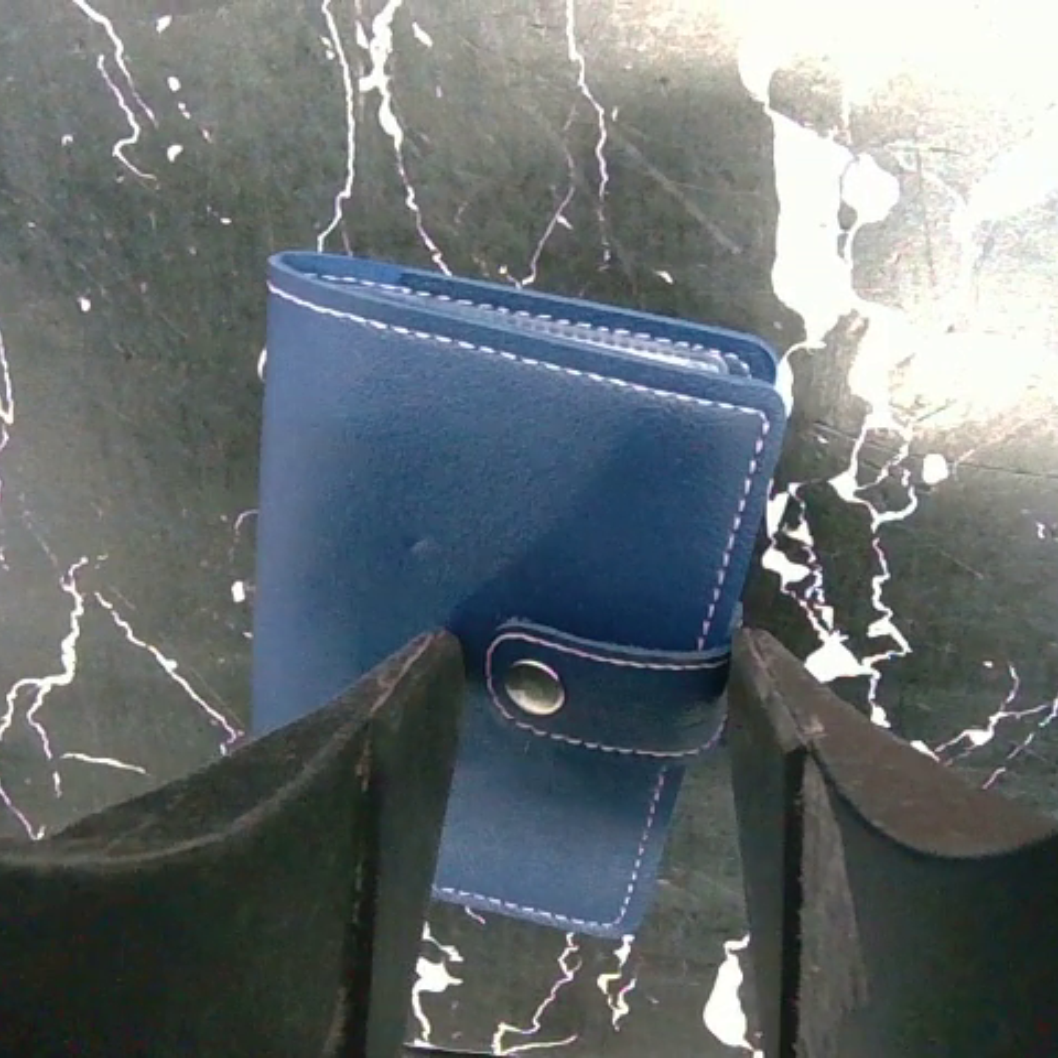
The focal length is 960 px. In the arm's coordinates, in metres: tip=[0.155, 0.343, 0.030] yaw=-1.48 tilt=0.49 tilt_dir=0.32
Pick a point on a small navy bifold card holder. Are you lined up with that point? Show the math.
Small navy bifold card holder: pixel (523, 439)
Spot straight below the gripper: (588, 651)
Offset right in the picture: about -0.007 m
Offset up in the picture: about 0.036 m
Picture right, in the arm's axes = (cos(yaw), sin(yaw)) = (cos(-1.48), sin(-1.48)) = (0.091, -0.996)
Picture up, in the arm's axes = (-sin(yaw), cos(yaw)) = (0.996, 0.091)
Move = offset right * picture right + offset up * picture up = -0.007 * (0.091, -0.996) + 0.036 * (0.996, 0.091) = (0.035, 0.010) m
New position = tip + move = (0.155, 0.343) + (0.035, 0.010) = (0.190, 0.353) m
Length of the move = sqrt(0.035^2 + 0.010^2) = 0.036 m
Lined up (within 0.02 m)? 0.036 >= 0.02, so no
